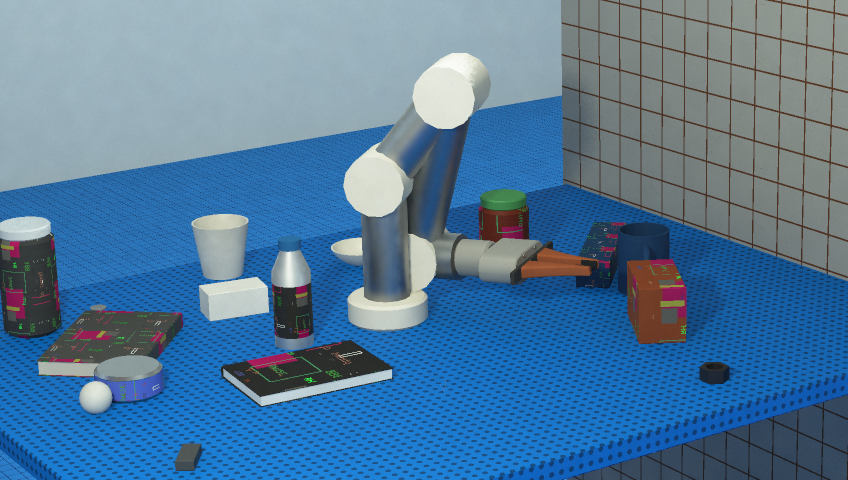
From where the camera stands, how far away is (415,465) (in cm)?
234.7

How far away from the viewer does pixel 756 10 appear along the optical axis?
298.6cm

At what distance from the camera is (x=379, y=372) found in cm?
260.1

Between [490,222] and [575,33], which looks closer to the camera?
[490,222]

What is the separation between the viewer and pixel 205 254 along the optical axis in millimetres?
3010

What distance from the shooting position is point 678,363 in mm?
2634

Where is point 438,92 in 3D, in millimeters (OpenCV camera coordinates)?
(19, -189, 2671)

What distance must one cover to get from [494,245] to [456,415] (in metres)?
0.370

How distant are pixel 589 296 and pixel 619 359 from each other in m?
0.256

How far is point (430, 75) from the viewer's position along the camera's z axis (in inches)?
105.00

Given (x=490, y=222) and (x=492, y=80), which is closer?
(x=490, y=222)

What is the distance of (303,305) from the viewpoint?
2.714m

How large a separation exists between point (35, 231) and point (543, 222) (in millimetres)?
856

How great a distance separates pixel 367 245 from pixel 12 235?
471mm

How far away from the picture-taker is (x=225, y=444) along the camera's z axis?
242.3 cm

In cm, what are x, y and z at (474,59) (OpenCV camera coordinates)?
(6.6, -23.7, 272.9)

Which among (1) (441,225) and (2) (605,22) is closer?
(1) (441,225)
